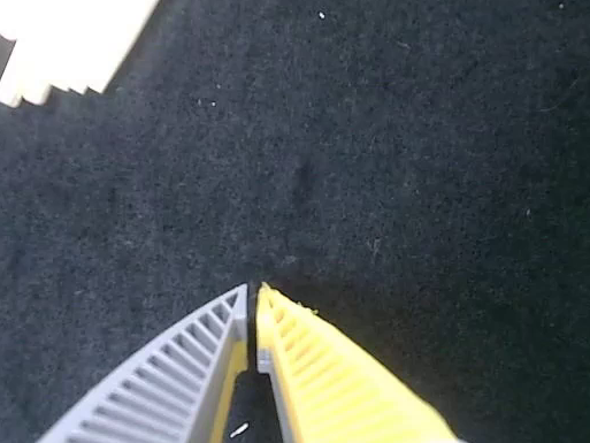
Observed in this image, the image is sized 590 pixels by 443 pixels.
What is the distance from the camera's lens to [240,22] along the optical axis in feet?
0.460

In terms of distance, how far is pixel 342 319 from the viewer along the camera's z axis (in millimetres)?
136

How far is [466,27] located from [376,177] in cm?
4.8

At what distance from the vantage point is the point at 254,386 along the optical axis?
0.434 feet

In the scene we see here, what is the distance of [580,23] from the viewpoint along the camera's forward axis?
144 millimetres

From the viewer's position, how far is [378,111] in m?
0.140

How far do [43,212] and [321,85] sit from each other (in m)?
0.080

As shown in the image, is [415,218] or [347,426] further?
[415,218]

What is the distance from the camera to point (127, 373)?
0.094m

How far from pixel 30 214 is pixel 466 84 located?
120 mm

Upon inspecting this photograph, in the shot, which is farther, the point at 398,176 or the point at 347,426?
the point at 398,176

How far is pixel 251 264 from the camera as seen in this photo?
5.35 inches

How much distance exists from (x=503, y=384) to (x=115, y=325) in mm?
101

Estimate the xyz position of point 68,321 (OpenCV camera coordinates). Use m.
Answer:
(-0.058, 0.026, 0.133)

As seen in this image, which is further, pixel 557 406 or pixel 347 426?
pixel 557 406

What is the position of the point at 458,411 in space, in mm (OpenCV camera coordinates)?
(42, 49, 136)

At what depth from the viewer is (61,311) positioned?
13.3cm

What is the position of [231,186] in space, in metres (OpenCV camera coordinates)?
(-0.017, -0.009, 0.137)

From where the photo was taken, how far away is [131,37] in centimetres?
13.6

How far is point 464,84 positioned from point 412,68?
14 millimetres

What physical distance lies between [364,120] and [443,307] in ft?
0.175
